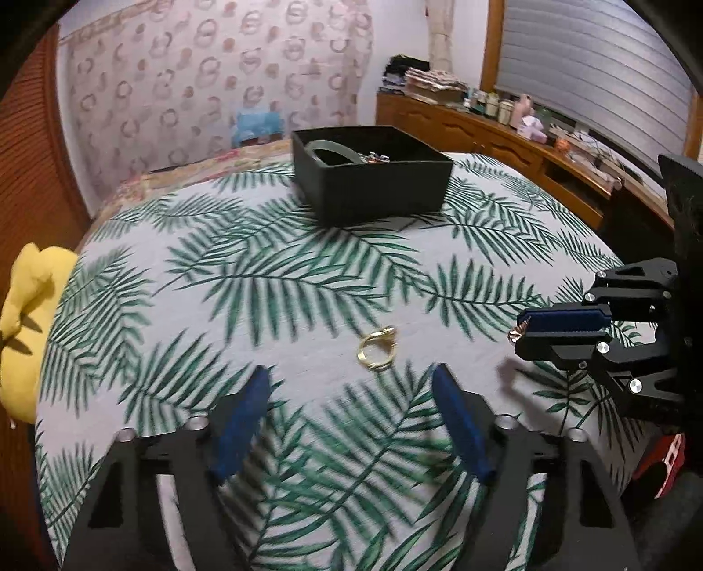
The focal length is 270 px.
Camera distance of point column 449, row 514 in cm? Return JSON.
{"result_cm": 9.2}

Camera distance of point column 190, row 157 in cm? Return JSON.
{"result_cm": 154.4}

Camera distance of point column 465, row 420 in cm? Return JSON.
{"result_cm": 7.9}

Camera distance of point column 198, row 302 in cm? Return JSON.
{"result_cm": 16.6}

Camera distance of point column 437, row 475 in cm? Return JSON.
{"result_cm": 10.6}

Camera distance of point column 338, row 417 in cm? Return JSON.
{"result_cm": 12.6}

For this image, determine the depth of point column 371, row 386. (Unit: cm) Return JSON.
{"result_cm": 13.8}

